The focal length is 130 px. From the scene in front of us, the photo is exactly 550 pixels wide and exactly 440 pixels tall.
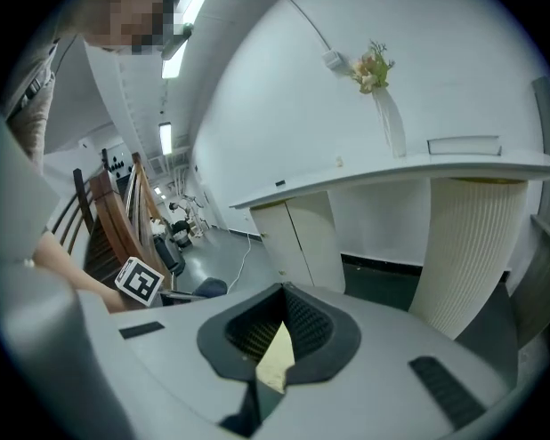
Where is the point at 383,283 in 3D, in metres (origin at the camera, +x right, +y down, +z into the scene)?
(0.715, 0.427, 0.697)

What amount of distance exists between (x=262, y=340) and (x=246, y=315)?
0.035 m

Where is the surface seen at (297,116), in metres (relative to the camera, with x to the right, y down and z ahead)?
(0.142, -0.685, 0.748)

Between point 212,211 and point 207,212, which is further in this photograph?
point 207,212

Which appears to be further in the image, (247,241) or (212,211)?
(212,211)

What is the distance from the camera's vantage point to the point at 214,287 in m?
0.319

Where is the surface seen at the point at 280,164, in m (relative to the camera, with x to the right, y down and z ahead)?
(0.045, -0.458, 1.052)

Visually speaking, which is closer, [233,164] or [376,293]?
[376,293]

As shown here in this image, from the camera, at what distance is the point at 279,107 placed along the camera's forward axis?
31.64 inches

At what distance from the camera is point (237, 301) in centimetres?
7.8

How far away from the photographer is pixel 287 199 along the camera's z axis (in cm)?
49.2

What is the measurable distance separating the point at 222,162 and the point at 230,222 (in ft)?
4.173

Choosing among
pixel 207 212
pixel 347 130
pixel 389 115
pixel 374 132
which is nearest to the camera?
pixel 389 115

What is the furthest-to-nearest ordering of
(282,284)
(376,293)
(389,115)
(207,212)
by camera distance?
(207,212)
(376,293)
(389,115)
(282,284)

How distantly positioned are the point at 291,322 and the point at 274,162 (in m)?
1.150

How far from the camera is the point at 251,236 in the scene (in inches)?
84.31

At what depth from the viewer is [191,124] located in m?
2.160

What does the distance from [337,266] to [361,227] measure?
329 mm

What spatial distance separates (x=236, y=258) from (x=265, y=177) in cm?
117.6

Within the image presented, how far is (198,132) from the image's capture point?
2.058 metres

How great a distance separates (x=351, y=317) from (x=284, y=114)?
1.097m

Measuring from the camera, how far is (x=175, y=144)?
2.553 m

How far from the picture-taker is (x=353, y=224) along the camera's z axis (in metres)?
0.822
